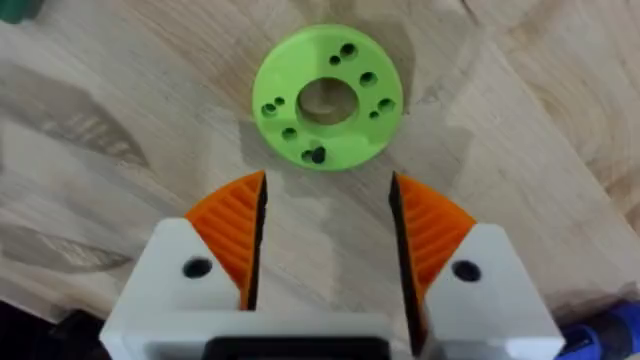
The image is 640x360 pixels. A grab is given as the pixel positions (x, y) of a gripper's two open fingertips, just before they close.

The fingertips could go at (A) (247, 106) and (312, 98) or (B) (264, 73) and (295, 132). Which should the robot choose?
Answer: A

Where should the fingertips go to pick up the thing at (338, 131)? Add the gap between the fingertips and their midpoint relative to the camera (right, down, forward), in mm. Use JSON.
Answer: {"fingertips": [[333, 97], [415, 97]], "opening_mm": 50, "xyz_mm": [31, -48, 227]}

